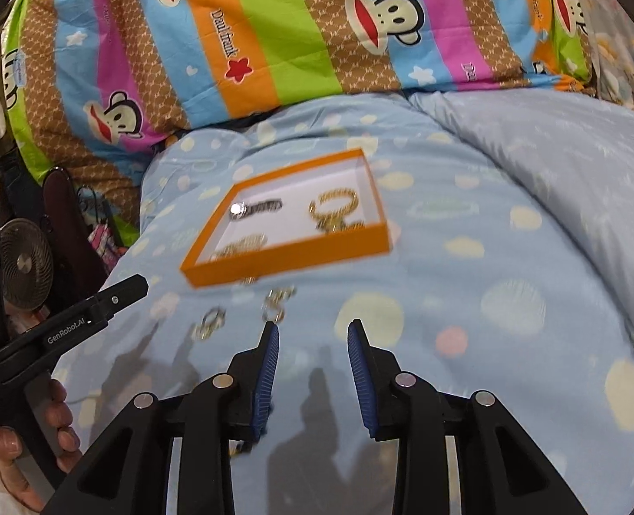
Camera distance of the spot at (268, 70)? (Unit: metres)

0.523 m

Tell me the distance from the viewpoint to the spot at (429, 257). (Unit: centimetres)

20.4 cm

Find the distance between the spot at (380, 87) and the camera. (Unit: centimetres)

53.6 cm

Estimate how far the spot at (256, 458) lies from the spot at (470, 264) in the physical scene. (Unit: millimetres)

201 mm

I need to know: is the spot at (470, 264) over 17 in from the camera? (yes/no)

no

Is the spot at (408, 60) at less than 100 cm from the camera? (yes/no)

yes

